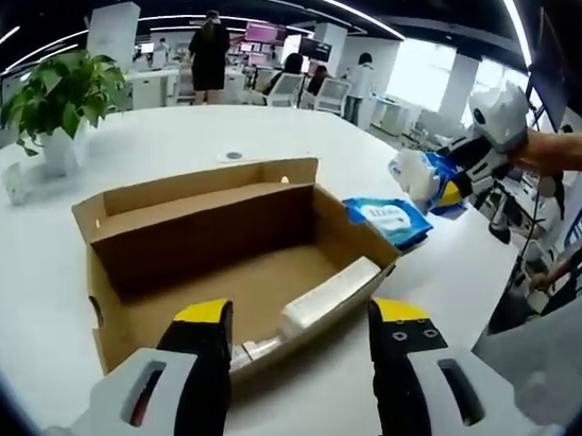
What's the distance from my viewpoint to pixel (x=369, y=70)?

I'd estimate 2.884 m.

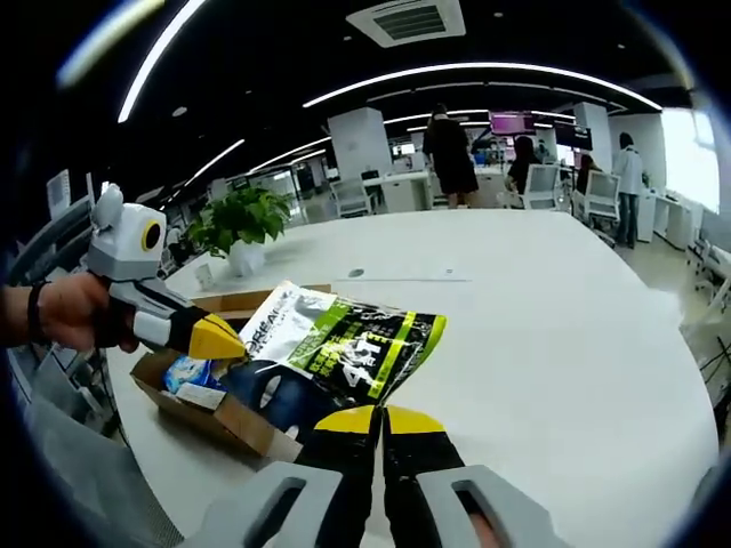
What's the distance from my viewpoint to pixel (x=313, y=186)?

I'd estimate 5.380 m.

